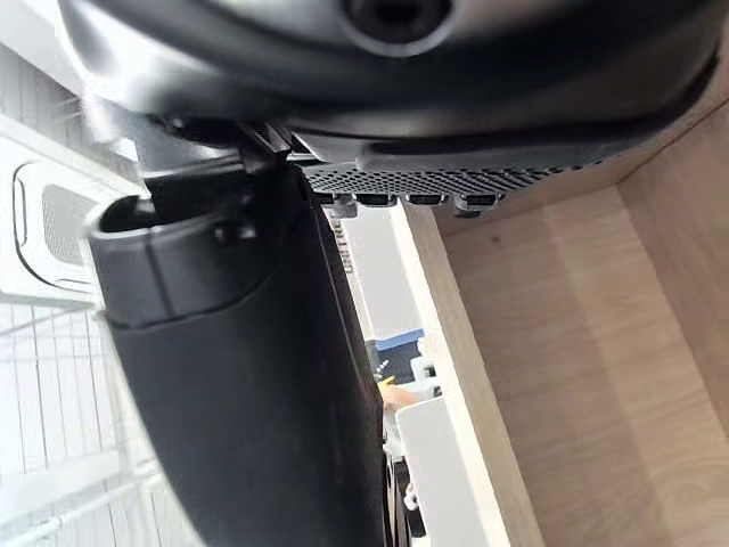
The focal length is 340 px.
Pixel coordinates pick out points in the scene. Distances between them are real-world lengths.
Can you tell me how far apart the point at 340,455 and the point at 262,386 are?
0.023 metres

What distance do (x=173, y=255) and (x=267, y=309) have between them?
1.7 cm

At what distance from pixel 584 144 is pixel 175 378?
79mm

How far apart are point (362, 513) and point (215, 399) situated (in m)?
0.042

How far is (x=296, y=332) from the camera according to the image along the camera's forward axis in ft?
0.211

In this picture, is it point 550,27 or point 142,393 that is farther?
point 142,393

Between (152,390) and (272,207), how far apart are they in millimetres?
39

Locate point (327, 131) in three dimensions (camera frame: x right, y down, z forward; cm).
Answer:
(-0.7, -2.3, 5.4)

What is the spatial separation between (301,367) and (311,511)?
30mm

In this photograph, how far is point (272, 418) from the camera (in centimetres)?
6.3

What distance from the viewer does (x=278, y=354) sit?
0.203ft

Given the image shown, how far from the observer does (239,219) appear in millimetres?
56

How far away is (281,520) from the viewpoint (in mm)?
68

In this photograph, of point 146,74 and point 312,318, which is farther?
point 312,318

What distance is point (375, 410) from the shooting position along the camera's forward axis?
0.091 meters

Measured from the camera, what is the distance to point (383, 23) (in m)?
0.041

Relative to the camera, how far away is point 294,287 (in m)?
0.065

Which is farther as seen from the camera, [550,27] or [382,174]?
[382,174]

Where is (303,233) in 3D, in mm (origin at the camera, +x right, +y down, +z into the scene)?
(-13, -9, 68)

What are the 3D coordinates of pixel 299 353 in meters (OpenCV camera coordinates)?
(-0.013, 0.014, 0.064)

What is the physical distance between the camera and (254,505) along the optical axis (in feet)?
0.217
